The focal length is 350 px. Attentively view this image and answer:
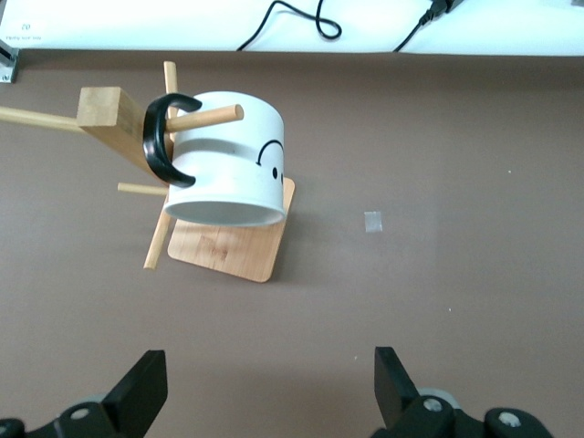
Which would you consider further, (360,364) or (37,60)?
(37,60)

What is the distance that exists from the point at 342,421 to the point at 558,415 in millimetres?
278

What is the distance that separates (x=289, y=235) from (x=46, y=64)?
53.6 cm

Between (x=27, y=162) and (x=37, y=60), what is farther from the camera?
(x=37, y=60)

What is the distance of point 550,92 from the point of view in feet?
1.764

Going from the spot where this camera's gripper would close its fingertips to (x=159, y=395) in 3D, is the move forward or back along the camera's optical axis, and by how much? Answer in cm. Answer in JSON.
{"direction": "back", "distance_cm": 2.2}

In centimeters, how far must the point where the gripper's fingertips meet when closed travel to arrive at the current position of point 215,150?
14.7

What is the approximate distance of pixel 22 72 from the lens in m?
0.622

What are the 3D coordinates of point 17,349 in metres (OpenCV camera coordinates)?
(-0.413, 0.189, 0.523)

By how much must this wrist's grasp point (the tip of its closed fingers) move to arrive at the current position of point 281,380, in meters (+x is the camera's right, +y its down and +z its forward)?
(-0.008, 0.156, 0.323)

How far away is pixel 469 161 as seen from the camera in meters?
0.527

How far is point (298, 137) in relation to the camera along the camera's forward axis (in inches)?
21.87

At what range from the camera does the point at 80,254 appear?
545 millimetres

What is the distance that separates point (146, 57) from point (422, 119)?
475 mm

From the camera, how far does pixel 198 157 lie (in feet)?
0.811

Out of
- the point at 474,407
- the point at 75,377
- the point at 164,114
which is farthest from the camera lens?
the point at 75,377

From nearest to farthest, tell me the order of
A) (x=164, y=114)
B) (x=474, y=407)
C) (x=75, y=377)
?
1. (x=164, y=114)
2. (x=474, y=407)
3. (x=75, y=377)

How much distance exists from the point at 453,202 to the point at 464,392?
0.262 m

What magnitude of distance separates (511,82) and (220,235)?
0.507 meters

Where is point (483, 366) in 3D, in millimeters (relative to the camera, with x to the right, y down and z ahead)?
(253, 193, 471)

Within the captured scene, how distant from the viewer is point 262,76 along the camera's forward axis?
58.1 cm

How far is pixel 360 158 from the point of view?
54.1 cm

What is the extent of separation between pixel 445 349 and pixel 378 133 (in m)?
0.327

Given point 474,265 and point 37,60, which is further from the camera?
point 37,60

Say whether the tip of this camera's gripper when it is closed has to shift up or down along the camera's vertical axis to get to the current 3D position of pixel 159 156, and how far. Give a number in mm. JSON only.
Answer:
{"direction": "up", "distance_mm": 104}

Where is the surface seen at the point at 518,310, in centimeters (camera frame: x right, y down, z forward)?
(30.8, 12.1, 48.2)

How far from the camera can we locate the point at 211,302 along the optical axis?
1.691ft
